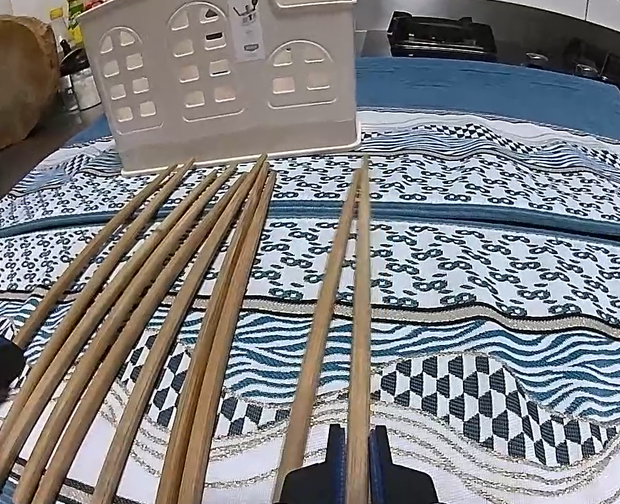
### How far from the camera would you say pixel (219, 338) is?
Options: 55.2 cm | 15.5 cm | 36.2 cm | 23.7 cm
15.5 cm

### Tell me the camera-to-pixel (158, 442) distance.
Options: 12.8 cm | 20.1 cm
12.8 cm

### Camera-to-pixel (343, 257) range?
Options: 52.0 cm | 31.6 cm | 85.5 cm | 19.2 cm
19.2 cm

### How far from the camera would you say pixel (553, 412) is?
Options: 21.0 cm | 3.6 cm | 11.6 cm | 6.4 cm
11.6 cm

